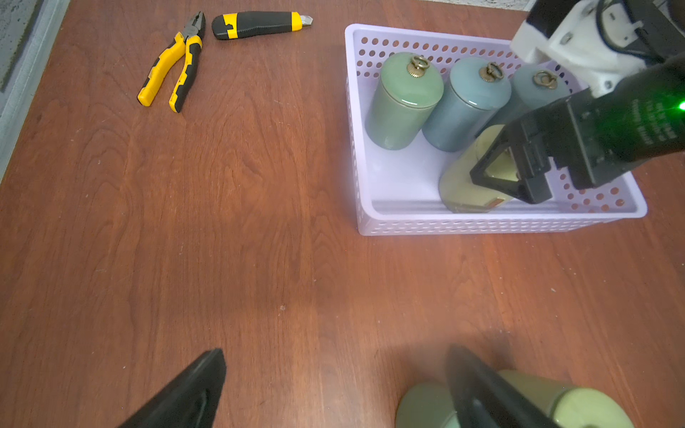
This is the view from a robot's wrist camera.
Prompt: What is the depth value of the spot at pixel <423, 258>?
Options: 14.6 centimetres | 31.0 centimetres
Response: 31.0 centimetres

Prompt: camera to the spot at pixel <213, 166> distance pls
Options: 30.9 centimetres | 64.4 centimetres | 7.1 centimetres | 14.8 centimetres
Response: 30.9 centimetres

Prompt: i need the depth for the spot at pixel <234, 245>
Options: 11.8 centimetres | 7.7 centimetres | 18.2 centimetres | 28.1 centimetres
Response: 28.1 centimetres

Prompt: How far is the spot at pixel <450, 212> from where the picture was taken?
Options: 10.3 centimetres | 33.4 centimetres | 18.5 centimetres | 60.3 centimetres
Response: 33.4 centimetres

Prompt: What's the depth of the spot at pixel <398, 121> in this frame?
Options: 99.5 centimetres | 30.6 centimetres | 45.3 centimetres | 67.2 centimetres
Response: 30.6 centimetres

Prompt: dist the spot at pixel <177, 241> to the spot at pixel <450, 212>?
Options: 63.1 centimetres | 34.7 centimetres
Response: 34.7 centimetres

Prompt: If I'm looking through this camera, how far away is the spot at pixel <480, 266>?
Options: 17.9 centimetres | 56.1 centimetres | 31.7 centimetres | 10.1 centimetres
Response: 31.7 centimetres

Prompt: How far is the spot at pixel <177, 241> from where the picture was taken?
Options: 49.5 centimetres | 89.7 centimetres | 27.3 centimetres | 15.1 centimetres
Response: 27.3 centimetres

